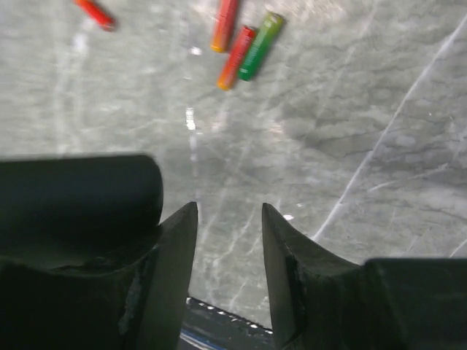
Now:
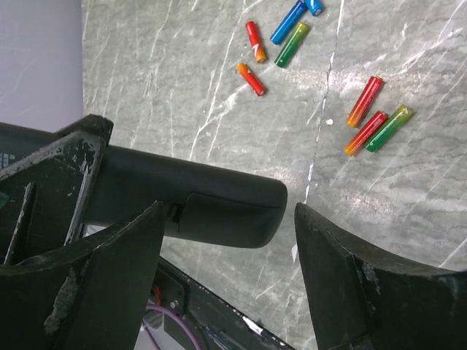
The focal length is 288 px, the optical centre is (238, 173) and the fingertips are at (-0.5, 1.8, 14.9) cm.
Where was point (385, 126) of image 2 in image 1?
[256, 45]
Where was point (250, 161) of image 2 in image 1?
[125, 119]
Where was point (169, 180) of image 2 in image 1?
out of view
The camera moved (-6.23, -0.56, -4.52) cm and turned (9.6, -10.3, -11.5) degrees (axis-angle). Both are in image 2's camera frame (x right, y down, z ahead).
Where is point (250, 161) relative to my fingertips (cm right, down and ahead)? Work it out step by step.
Match in image 1: (125, 119)
Lens distortion: small
Without the rotation = (125, 119) rotated by (-9.6, 10.3, 11.5) degrees = (190, 154)
Shift in x = 190 − 250 = -60 px
Pixels from centre = 190 − 238 = -48 px
Depth = (focal length × move right − pixels from centre × move ahead) ÷ shift = (288 × (-6.23) − (-48) × (-4.52)) ÷ (-60) = (-1794.24 − 216.96) ÷ (-60) = -2011.2 ÷ (-60) = 33.5 cm
Right of the camera = (x − centre x) × depth ÷ focal length = (250 − 238) × 33.5 ÷ 288 = 1.4 cm
Down from the camera = (y − centre y) × depth ÷ focal length = (161 − 173) × 33.5 ÷ 288 = -1.4 cm
From the fingertips = (right, down, depth) − fingertips = (1.4, -1.4, 33.5) − (-0.5, 1.8, 14.9) = (1.9, -3.2, 18.6) cm
Between the fingers? no
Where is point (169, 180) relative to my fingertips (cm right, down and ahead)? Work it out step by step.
Match in image 1: out of view, so can't triangulate
Depth ≈ 15.0 cm
Right of the camera = (x − centre x) × depth ÷ focal length = (169 − 238) × 15.0 ÷ 288 = -3.6 cm
Down from the camera = (y − centre y) × depth ÷ focal length = (180 − 173) × 15.0 ÷ 288 = 0.4 cm
From the fingertips = (right, down, depth) − fingertips = (-3.6, 0.4, 15.0) − (-0.5, 1.8, 14.9) = (-3.1, -1.4, 0.1) cm
Between the fingers? maybe
